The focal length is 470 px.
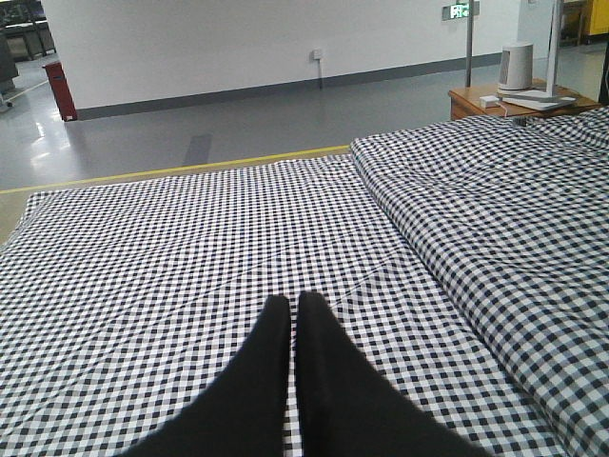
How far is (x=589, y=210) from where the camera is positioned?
906mm

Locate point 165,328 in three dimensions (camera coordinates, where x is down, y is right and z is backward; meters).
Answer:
(0.213, -0.231, -0.845)

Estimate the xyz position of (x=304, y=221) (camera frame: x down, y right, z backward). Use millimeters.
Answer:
(29, 26, -1148)

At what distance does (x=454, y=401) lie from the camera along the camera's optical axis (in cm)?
63.2

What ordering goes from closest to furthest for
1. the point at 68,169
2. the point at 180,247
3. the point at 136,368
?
the point at 136,368 < the point at 180,247 < the point at 68,169

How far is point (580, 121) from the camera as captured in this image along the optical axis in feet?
4.42

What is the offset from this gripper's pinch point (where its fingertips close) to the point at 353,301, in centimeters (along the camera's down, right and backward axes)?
(13.1, 10.4, -70.8)

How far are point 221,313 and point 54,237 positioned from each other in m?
0.66

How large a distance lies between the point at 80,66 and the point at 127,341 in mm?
4363

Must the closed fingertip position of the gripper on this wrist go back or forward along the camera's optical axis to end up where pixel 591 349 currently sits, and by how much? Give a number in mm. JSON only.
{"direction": "forward", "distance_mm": 464}

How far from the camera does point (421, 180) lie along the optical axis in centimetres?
114.4

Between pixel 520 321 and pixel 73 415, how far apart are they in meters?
0.65

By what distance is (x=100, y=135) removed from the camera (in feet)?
13.54

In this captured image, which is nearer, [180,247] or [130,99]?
[180,247]

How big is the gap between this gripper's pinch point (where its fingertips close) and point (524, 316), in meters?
0.63

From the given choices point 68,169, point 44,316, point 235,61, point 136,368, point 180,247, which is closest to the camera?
point 136,368

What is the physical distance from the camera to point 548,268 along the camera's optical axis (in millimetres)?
763

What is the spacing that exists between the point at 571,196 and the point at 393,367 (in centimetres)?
56.9

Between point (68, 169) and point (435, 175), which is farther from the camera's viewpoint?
point (68, 169)

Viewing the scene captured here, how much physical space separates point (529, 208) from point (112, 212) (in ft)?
3.51

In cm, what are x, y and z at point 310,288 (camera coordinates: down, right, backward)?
(14.7, 3.1, -88.2)

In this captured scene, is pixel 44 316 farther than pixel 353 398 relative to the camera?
Yes

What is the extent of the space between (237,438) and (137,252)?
1122 millimetres

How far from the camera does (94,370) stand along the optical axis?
0.77m

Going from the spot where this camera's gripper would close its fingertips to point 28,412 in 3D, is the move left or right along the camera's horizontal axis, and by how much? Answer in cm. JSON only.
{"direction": "left", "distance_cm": 39.8}

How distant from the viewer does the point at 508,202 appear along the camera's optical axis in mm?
981

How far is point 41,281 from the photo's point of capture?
1060mm
